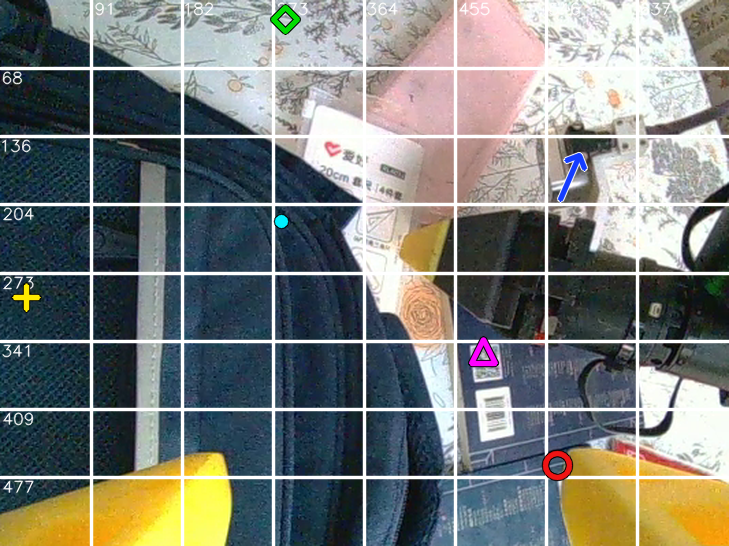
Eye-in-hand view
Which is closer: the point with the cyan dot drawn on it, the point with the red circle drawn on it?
point with the cyan dot drawn on it
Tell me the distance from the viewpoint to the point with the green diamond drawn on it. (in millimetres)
356
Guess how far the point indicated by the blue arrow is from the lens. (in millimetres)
289
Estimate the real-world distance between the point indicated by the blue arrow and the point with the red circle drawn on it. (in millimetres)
220
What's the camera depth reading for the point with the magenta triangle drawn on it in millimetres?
361
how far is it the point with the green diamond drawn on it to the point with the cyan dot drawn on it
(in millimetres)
181
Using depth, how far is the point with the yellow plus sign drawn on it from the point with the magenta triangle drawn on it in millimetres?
266
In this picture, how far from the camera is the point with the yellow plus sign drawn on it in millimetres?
194
